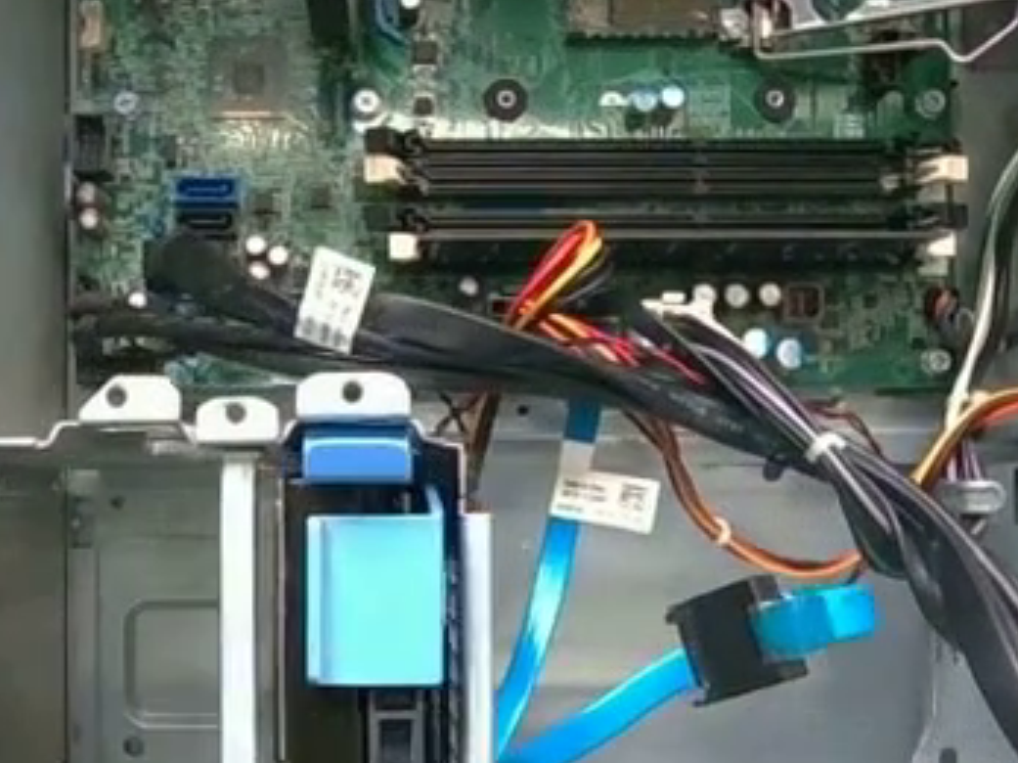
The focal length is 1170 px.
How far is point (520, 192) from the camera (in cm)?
31.4
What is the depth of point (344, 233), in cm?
32.3
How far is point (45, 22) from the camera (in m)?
0.30
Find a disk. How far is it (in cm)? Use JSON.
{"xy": [376, 585], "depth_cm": 18.0}
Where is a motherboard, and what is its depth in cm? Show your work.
Position in the image: (591, 16)
Edge pixels: (77, 70), (951, 70)
Apparent size = 951 - 77 = 874 px
True size ≈ 24.3 cm
Depth = focal length × true size / apparent size = 1170 × 24.3 / 874 = 32.5 cm
